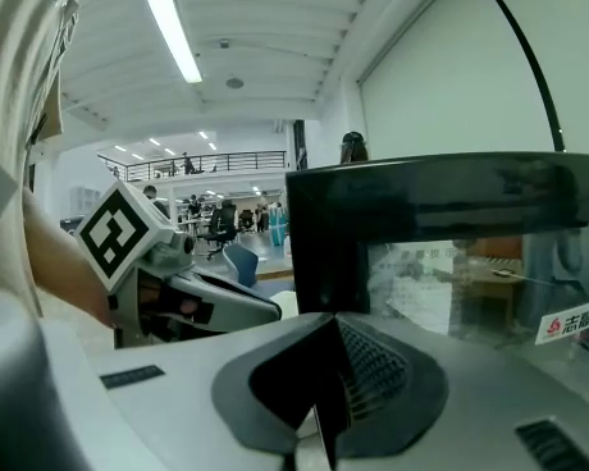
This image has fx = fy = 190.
Straight-line distance, the surface at (x=268, y=161) to the surface at (x=268, y=65): 491 centimetres.
In this photo, of the surface at (x=268, y=161) and the surface at (x=284, y=81), the more distant one is the surface at (x=268, y=161).
Measured in 3D, the distance from the surface at (x=295, y=87) to the surface at (x=202, y=96) is 141 centimetres.
Measured point to point, the surface at (x=343, y=109) and the surface at (x=284, y=81) are 104 centimetres apart.
The surface at (x=282, y=85) appears at a camera distance of 237 centimetres.
Between the surface at (x=202, y=96) and the surface at (x=268, y=65), the nearer to the camera turns out to be the surface at (x=268, y=65).
